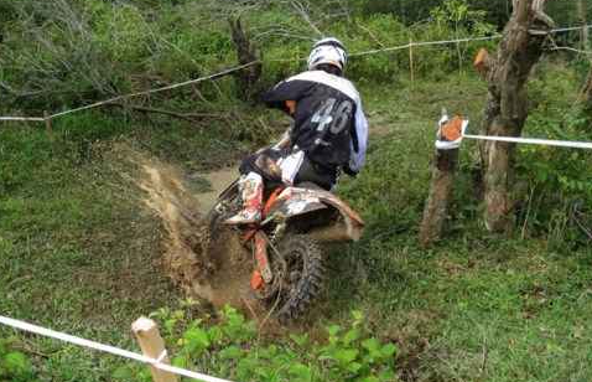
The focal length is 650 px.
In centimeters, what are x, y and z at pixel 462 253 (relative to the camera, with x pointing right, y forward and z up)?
(111, 444, -42)

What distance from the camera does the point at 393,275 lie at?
419cm

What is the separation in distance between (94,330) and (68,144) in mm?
3241

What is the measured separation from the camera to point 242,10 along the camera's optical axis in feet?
34.9

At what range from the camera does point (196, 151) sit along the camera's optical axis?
6896 millimetres

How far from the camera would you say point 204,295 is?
4025 mm

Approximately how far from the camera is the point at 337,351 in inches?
110

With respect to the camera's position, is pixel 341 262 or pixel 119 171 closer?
pixel 341 262

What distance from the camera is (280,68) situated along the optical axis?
889 centimetres

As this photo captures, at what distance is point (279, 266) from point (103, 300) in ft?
3.57

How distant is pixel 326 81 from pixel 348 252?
1.15 metres

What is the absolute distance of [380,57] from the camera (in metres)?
10.1

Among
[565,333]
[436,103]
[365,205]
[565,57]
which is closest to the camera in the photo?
[565,333]

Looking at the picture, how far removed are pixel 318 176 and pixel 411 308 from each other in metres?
0.96

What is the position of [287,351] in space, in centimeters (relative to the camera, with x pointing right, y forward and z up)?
(-4, 285, -69)

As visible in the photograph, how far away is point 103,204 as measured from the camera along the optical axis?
17.7ft

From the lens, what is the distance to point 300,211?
362cm

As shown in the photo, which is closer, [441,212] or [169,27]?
[441,212]

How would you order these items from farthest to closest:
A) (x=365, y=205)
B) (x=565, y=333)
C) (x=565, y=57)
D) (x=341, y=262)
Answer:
(x=565, y=57)
(x=365, y=205)
(x=341, y=262)
(x=565, y=333)

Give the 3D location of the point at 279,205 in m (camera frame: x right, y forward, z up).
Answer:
(-0.10, 3.79, -0.08)

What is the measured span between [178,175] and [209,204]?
81 centimetres

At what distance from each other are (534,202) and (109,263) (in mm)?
2948

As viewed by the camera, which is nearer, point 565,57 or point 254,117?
point 254,117
